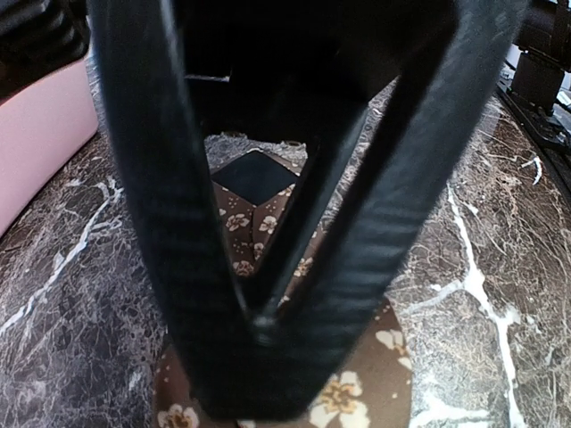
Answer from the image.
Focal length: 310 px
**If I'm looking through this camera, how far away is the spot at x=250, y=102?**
6.2 cm.

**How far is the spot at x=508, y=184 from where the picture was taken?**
18.3 cm.

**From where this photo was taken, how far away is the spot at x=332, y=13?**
It's about 3.6 cm away.

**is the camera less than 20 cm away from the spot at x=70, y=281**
Yes.

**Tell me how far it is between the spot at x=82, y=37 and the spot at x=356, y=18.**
I'd say 7.5 cm.

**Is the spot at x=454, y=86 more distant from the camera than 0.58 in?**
Yes.

